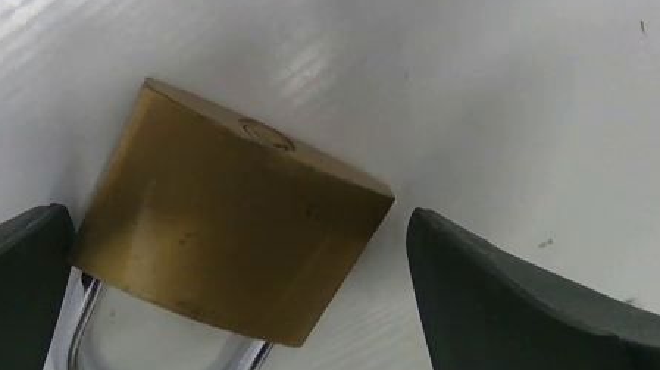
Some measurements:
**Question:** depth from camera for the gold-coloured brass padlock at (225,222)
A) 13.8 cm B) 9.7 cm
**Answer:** A

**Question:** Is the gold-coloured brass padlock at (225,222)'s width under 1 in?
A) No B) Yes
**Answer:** A

